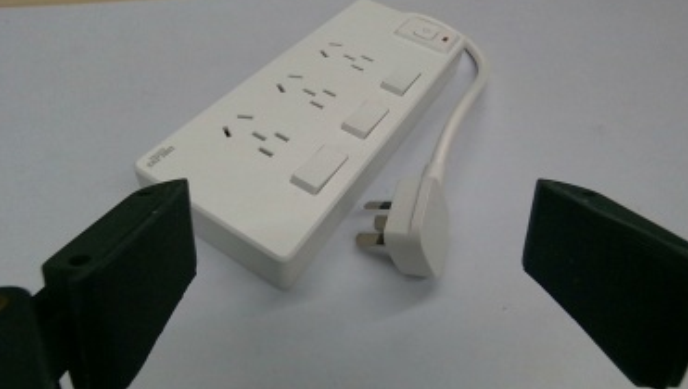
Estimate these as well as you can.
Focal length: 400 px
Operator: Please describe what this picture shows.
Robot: A white power strip with three switches, its cord curving round to a three-pin plug, lies on a pale surface between two dark gripper jaws.
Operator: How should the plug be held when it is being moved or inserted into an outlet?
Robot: By its plastic body, not the cord or pins.
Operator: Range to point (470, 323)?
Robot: 6.9 inches.
